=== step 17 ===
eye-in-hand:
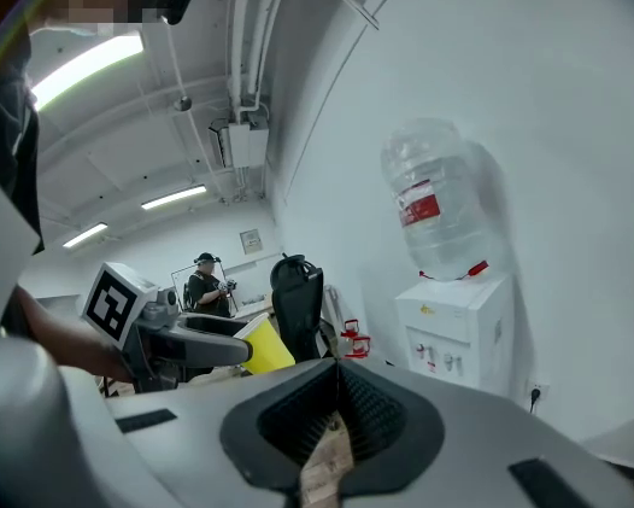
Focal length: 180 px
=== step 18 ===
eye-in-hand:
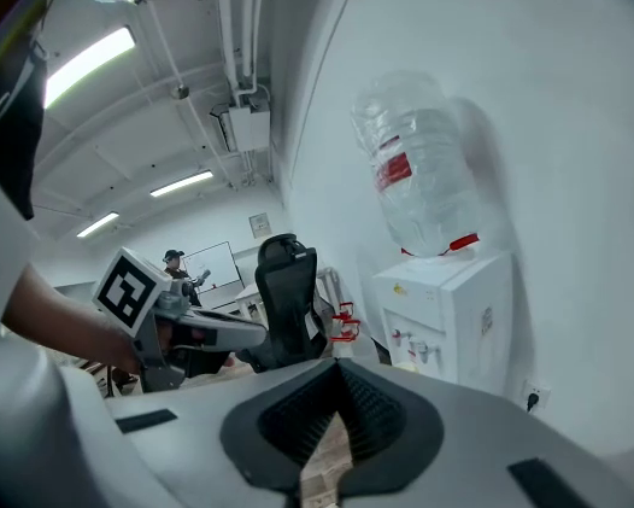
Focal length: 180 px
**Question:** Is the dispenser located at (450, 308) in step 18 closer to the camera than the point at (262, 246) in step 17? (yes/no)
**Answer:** Yes.

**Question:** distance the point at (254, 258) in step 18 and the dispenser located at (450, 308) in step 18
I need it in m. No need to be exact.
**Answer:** 4.0

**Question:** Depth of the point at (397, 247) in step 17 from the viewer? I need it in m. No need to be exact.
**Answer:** 0.9

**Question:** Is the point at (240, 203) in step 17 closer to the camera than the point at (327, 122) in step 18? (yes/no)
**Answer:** No.

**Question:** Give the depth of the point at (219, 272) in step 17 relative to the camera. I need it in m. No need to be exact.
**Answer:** 3.3

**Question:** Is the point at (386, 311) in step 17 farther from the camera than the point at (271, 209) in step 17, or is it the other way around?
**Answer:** point at (271, 209) in step 17

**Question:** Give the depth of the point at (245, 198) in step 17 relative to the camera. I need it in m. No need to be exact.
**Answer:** 3.9

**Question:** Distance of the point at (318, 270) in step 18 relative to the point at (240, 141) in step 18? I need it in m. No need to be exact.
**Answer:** 2.1

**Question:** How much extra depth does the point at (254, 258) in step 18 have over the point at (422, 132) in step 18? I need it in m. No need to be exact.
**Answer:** 3.7

